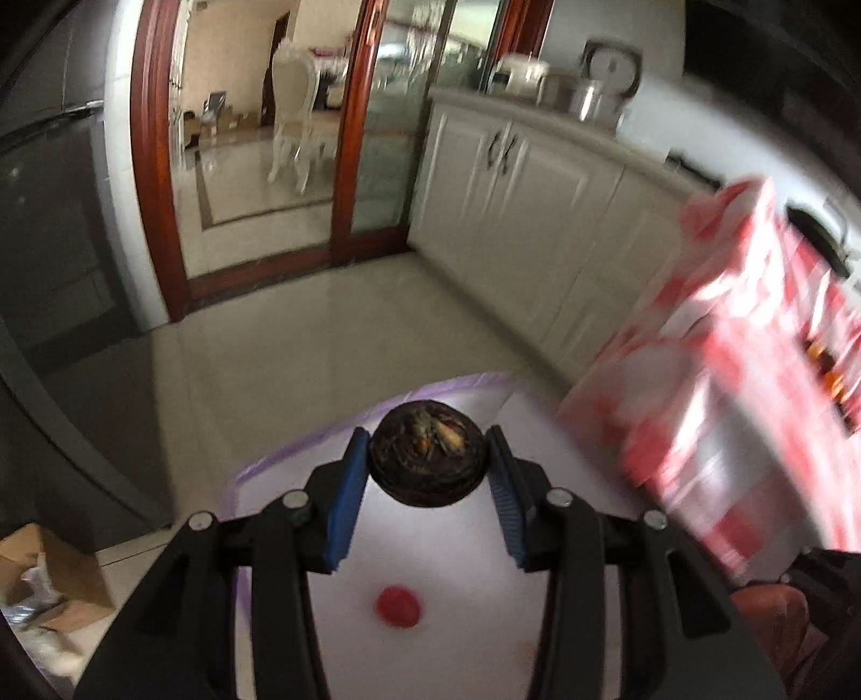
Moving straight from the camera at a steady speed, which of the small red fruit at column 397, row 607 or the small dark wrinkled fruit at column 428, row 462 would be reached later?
The small red fruit
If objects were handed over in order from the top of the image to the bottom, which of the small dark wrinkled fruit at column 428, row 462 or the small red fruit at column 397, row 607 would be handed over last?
The small red fruit
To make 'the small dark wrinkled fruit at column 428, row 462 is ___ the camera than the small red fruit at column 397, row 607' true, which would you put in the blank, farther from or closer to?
Closer to
